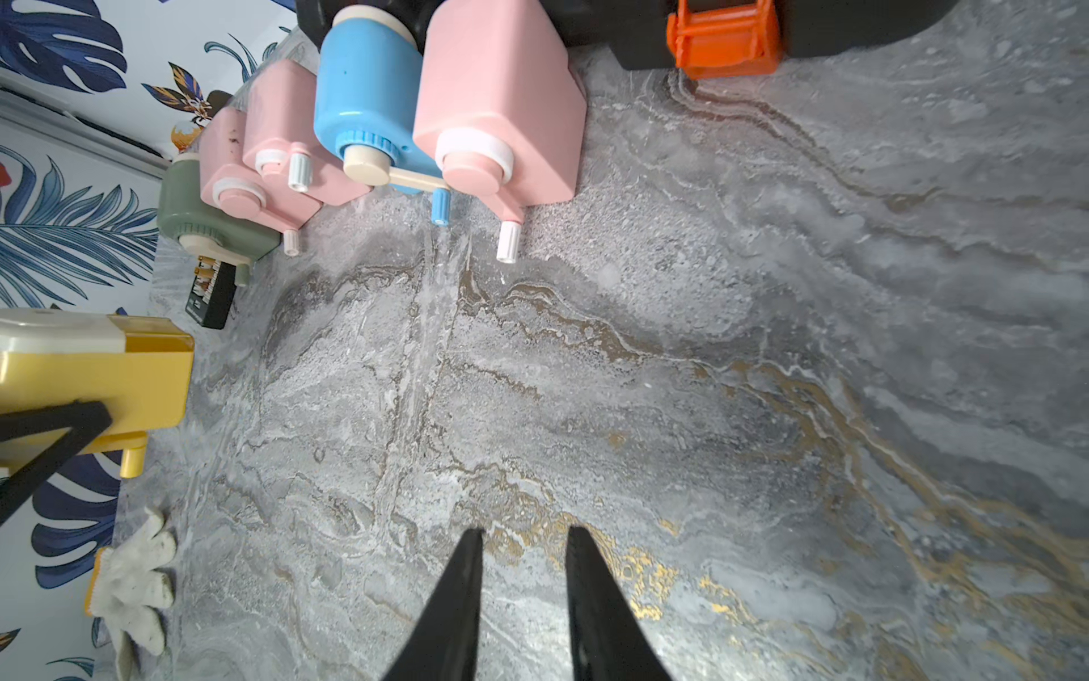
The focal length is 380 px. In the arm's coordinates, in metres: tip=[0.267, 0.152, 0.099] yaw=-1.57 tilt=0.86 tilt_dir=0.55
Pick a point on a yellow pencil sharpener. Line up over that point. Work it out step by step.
Yellow pencil sharpener: pixel (106, 377)
Where the gripper would land: (635, 500)
Error right in the image ≈ -0.288 m
Error up in the image ≈ 0.056 m
Image right, in the arm's axes = (cos(yaw), sin(yaw)) = (cos(-1.57), sin(-1.57)) = (0.001, -1.000)
Image up, in the arm's axes = (-sin(yaw), cos(yaw)) = (1.000, 0.001)
Move = error right × image right + error up × image up = -0.288 × (0.001, -1.000) + 0.056 × (1.000, 0.001) = (0.056, 0.288) m
New position = tip + move = (0.267, 0.152) + (0.056, 0.288) = (0.323, 0.440) m
Length of the move = √(0.056² + 0.288²) = 0.293 m
Lined up to begin with (within 0.02 m)? 0.293 ≥ 0.02, so no
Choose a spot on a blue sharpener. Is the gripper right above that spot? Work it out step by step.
Blue sharpener: pixel (366, 89)
Where the gripper would land: (635, 500)
Error right in the image ≈ -0.109 m
Error up in the image ≈ 0.193 m
Image right, in the arm's axes = (cos(yaw), sin(yaw)) = (cos(-1.57), sin(-1.57)) = (0.001, -1.000)
Image up, in the arm's axes = (-sin(yaw), cos(yaw)) = (1.000, 0.001)
Move = error right × image right + error up × image up = -0.109 × (0.001, -1.000) + 0.193 × (1.000, 0.001) = (0.193, 0.109) m
New position = tip + move = (0.267, 0.152) + (0.193, 0.109) = (0.460, 0.261) m
Length of the move = √(0.193² + 0.109²) = 0.222 m
Lined up (within 0.02 m)? 0.222 ≥ 0.02, so no
